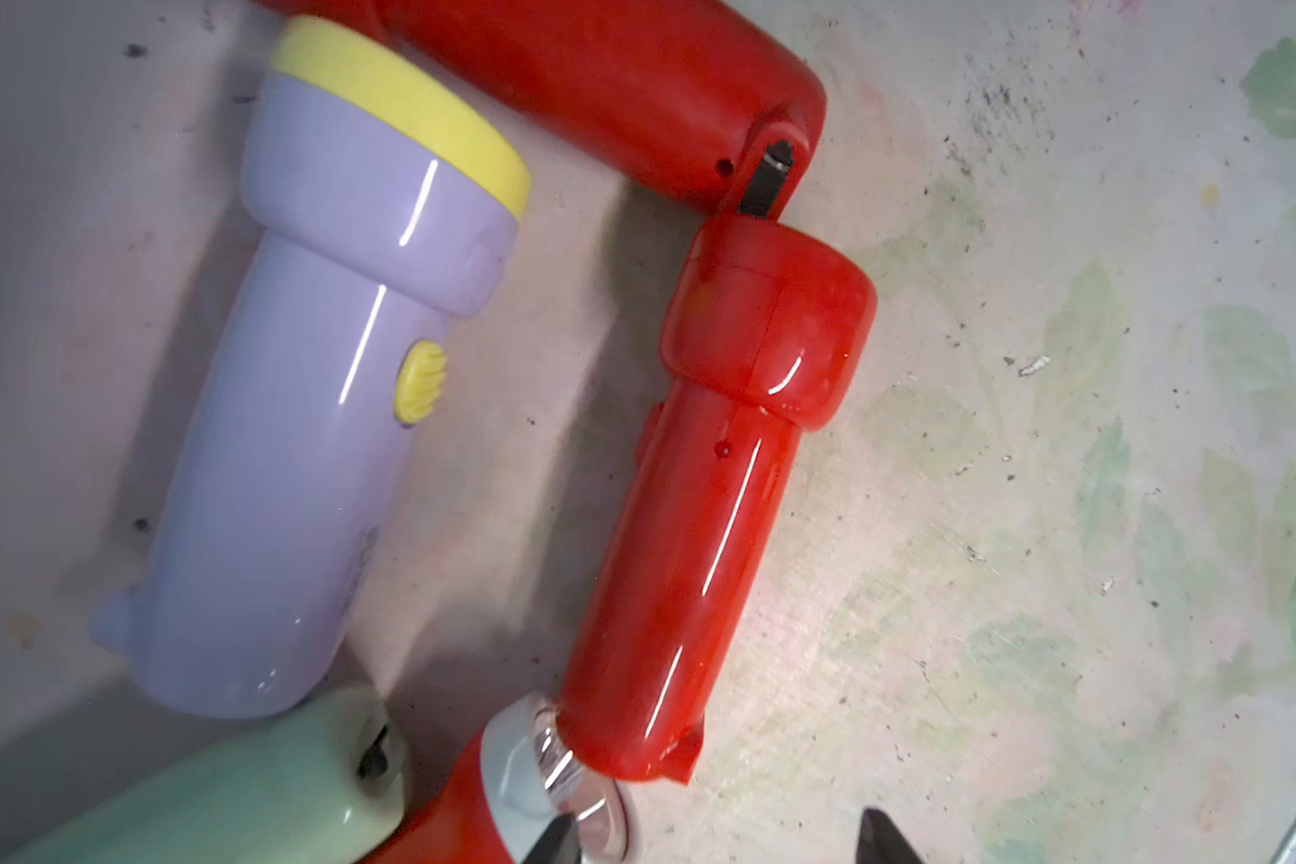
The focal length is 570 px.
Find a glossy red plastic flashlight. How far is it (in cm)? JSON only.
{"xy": [772, 308], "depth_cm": 11.4}
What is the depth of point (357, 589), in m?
0.12
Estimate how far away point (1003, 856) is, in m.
0.20
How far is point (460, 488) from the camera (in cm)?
14.3
